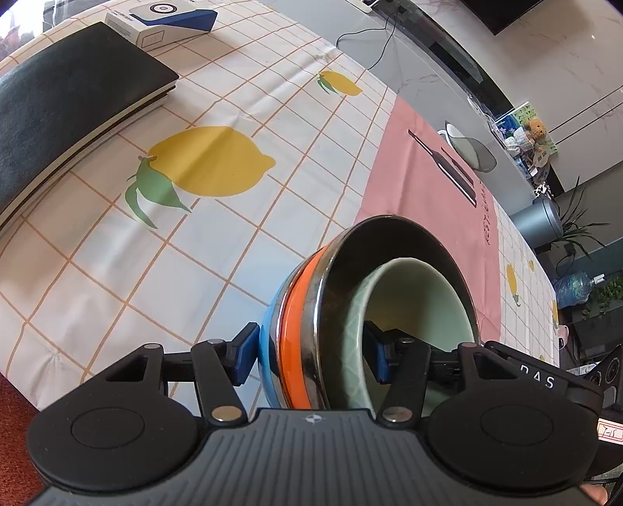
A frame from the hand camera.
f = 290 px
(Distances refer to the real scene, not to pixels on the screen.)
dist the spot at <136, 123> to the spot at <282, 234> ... 5.9in
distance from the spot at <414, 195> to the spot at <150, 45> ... 13.6in
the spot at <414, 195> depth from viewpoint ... 13.1in
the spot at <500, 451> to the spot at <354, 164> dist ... 11.3in
